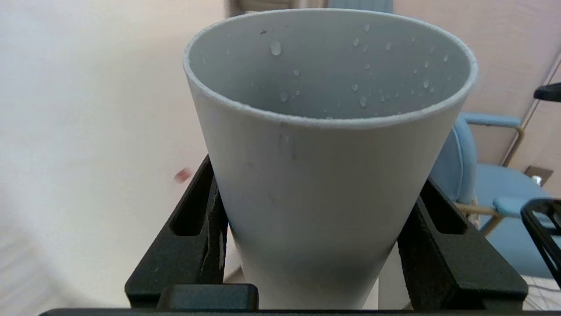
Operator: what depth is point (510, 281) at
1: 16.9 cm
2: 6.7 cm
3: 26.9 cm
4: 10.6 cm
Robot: 2
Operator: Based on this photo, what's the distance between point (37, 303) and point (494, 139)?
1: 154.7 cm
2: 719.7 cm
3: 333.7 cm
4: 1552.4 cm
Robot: 1
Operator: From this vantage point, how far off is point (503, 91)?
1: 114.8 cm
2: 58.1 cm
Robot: 1
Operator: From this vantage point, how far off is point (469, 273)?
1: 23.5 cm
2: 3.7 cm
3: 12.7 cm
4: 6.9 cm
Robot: 4
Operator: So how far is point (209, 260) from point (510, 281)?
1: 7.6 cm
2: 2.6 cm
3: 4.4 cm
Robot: 1
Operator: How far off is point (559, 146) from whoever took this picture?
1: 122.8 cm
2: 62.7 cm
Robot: 1
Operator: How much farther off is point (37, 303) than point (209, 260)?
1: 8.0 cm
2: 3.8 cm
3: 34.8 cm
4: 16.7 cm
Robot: 4
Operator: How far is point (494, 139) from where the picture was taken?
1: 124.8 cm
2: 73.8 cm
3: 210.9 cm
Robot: 1
